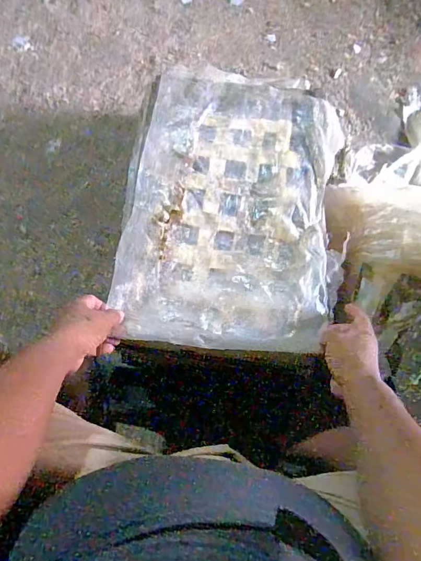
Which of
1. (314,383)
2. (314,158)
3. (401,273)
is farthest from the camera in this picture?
(401,273)

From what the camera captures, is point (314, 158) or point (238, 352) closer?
point (238, 352)

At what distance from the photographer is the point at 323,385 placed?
55.3 cm

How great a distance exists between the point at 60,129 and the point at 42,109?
0.079 meters

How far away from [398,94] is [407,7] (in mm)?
288

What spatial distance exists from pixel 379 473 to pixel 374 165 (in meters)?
0.819

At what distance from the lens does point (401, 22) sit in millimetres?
1167

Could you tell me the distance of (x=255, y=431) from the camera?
1.832 ft

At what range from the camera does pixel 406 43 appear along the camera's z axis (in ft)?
3.797

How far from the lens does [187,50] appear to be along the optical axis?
1.130m

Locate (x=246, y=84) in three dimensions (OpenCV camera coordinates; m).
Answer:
(0.069, -0.375, 0.792)

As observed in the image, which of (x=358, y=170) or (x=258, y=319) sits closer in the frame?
(x=258, y=319)

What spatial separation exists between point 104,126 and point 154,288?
0.609 m

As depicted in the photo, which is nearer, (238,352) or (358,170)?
(238,352)

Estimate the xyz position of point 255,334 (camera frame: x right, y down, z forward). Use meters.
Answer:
(0.071, 0.084, 0.646)

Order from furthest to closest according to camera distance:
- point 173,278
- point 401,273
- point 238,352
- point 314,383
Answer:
point 401,273 → point 173,278 → point 238,352 → point 314,383

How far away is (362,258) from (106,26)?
93.4 centimetres

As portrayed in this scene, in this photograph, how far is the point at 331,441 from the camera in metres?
0.513

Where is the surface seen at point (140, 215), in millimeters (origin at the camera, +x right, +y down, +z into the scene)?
(-120, -110, 707)

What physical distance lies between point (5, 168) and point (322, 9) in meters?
0.970

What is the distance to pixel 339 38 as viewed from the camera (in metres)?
1.154

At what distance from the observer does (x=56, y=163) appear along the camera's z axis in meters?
1.045

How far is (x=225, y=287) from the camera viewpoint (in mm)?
683
